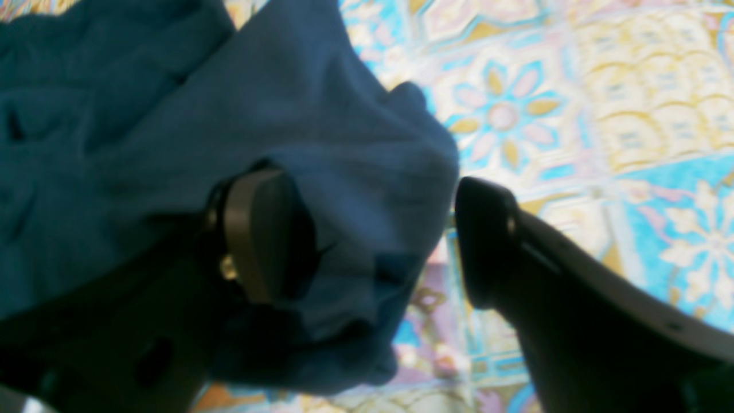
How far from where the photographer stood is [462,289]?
0.540 feet

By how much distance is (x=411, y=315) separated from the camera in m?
0.165

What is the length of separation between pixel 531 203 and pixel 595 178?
0.117 feet

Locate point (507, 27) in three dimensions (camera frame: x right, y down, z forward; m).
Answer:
(0.082, -0.105, 0.183)

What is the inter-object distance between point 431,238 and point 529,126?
0.089 m

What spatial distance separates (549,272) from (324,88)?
13.0 cm

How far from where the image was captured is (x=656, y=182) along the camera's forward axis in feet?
0.529

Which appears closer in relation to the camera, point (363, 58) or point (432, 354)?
point (432, 354)

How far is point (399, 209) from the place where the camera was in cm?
14.4

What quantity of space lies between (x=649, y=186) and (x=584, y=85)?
6.4cm

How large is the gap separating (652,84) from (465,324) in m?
0.165

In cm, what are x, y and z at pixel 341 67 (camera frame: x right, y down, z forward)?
(-1.3, -7.0, 15.6)

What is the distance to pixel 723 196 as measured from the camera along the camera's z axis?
0.157m

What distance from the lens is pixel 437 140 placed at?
0.160m

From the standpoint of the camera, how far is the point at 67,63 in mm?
173

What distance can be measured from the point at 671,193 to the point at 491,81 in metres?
0.109

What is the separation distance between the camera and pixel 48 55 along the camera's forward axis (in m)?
0.175

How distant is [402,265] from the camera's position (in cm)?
13.9

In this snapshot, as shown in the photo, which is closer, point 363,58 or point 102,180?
point 102,180

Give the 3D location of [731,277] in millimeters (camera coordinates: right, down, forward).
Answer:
(179, 34, 151)
